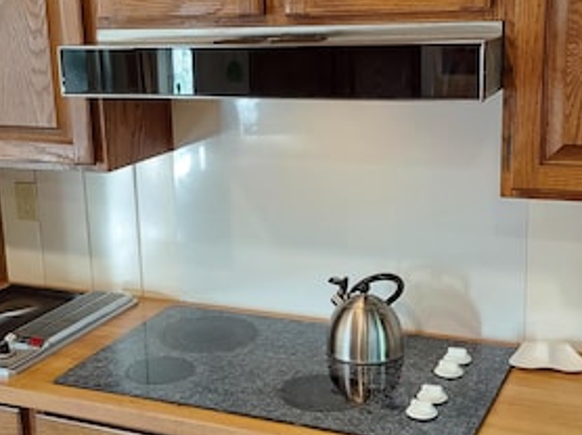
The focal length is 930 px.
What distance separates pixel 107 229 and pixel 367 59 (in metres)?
1.14

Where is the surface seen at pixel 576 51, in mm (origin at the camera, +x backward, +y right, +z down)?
(-1644, 485, -284)

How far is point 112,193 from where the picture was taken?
2.45 meters

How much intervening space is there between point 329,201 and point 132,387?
639 mm

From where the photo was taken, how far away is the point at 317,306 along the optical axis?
2299 mm

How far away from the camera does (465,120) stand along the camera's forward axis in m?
2.04

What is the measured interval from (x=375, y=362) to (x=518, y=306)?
0.36 m

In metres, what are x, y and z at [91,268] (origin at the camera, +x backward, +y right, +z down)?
(-2.55, -0.55, 0.14)

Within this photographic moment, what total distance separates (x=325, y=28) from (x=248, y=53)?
0.20 metres

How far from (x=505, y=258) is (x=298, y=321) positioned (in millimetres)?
518

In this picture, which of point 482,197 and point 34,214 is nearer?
point 482,197

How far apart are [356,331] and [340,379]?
11 cm

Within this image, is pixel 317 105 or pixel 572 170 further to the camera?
pixel 317 105

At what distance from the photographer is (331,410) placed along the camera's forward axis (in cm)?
180

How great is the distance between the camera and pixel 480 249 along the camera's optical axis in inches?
82.9

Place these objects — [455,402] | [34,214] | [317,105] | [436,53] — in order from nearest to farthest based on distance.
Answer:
[436,53] → [455,402] → [317,105] → [34,214]

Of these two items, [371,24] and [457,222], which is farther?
[457,222]

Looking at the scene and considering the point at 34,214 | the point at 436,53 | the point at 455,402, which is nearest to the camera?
the point at 436,53

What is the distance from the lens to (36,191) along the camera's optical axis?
8.34 feet

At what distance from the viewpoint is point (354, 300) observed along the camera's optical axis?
2.00 meters

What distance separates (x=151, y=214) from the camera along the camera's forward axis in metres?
2.42

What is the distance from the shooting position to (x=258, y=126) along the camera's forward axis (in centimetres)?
223

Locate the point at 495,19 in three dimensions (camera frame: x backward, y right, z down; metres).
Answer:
(-1.68, 0.36, -0.35)
